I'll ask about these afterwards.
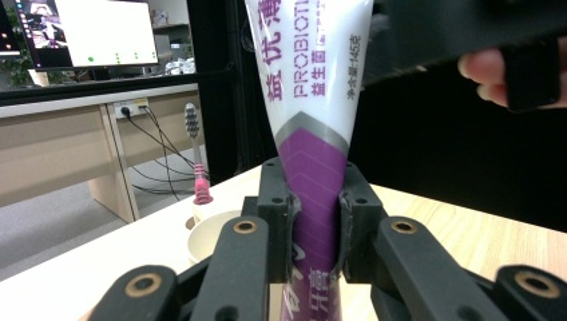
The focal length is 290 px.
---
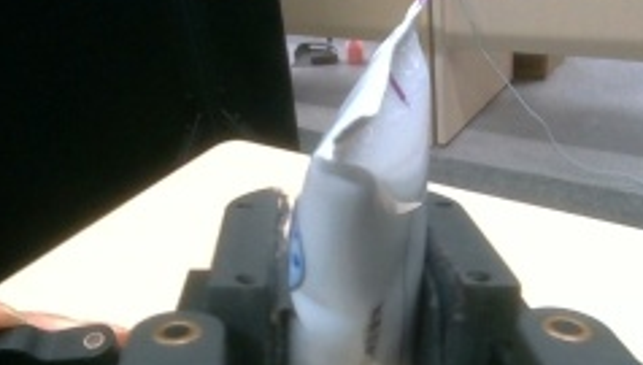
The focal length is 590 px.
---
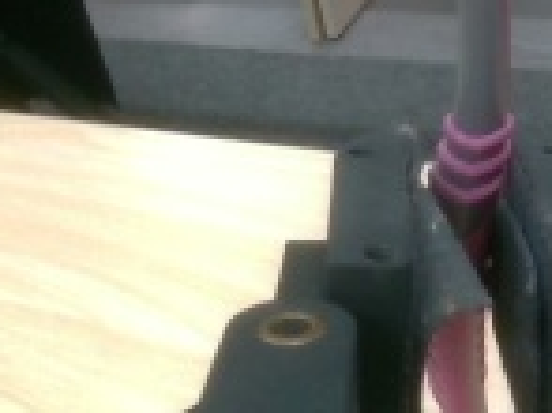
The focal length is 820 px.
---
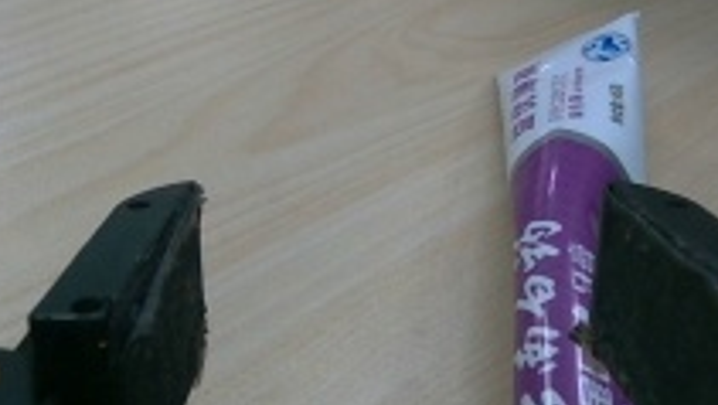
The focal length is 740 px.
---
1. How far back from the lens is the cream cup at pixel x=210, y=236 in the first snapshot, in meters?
0.24 m
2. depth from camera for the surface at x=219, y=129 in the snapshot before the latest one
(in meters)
1.59 m
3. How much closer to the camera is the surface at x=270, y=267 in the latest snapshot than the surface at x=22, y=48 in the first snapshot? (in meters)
1.25 m
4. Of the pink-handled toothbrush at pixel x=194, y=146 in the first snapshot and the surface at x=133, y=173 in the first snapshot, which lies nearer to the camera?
the pink-handled toothbrush at pixel x=194, y=146 in the first snapshot
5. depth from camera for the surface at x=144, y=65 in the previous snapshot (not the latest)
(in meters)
1.80 m
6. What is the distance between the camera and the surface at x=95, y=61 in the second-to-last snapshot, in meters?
1.39 m
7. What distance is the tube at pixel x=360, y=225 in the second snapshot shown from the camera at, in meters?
0.07 m
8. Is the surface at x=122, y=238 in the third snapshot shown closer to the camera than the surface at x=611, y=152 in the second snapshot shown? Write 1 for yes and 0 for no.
1
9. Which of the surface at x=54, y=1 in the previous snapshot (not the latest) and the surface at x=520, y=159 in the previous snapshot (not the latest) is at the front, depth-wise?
the surface at x=520, y=159 in the previous snapshot (not the latest)
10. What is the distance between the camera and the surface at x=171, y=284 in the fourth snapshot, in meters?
0.08 m
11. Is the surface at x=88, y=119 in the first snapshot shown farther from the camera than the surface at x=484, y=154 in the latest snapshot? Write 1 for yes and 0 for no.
1
